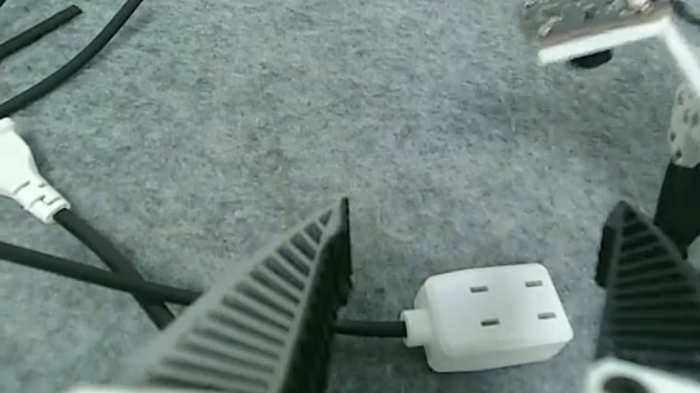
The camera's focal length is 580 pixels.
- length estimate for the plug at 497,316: 5.4 cm
